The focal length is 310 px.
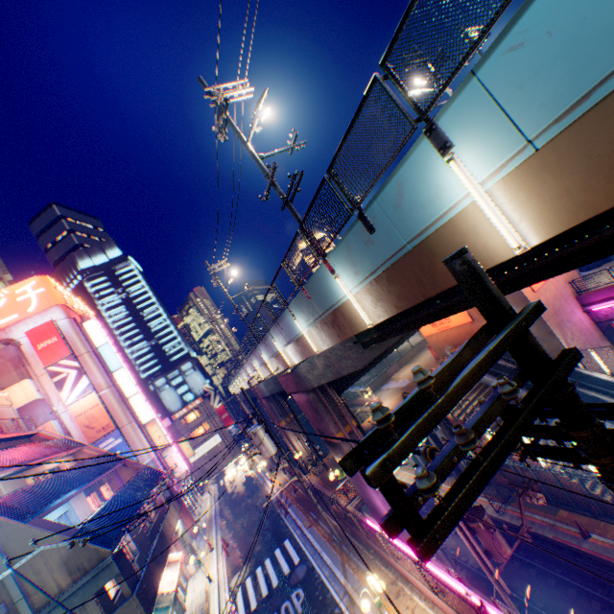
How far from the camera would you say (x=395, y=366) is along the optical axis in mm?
39844

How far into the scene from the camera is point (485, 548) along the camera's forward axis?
11422 millimetres

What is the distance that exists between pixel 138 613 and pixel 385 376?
31469mm

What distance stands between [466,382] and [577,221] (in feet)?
12.6

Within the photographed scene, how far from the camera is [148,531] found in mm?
21656

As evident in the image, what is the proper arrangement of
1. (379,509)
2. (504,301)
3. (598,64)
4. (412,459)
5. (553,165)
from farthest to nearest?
(412,459), (379,509), (553,165), (598,64), (504,301)

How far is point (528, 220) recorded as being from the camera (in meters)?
4.58

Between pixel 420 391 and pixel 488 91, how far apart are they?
438cm

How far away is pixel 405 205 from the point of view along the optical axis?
20.2ft

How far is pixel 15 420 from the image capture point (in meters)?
26.1

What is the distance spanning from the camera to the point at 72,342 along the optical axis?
33250 mm

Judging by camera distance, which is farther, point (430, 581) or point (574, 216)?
point (430, 581)

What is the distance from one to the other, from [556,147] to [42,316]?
4334cm

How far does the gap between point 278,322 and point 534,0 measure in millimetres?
14141

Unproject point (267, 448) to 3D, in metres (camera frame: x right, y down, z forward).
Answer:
(-2.12, 7.54, 16.36)

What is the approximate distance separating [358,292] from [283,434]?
24.2 metres

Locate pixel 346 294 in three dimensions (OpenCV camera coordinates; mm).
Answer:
(1213, -395, 9352)

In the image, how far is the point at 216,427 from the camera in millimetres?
57281

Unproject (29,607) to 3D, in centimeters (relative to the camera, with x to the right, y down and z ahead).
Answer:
(-1060, 1148, 1172)

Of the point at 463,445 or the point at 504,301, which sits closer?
the point at 463,445

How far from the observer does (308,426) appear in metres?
62.6

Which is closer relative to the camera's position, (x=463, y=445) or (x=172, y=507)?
(x=463, y=445)

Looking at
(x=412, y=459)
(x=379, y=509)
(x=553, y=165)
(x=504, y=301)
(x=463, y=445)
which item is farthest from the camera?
(x=412, y=459)
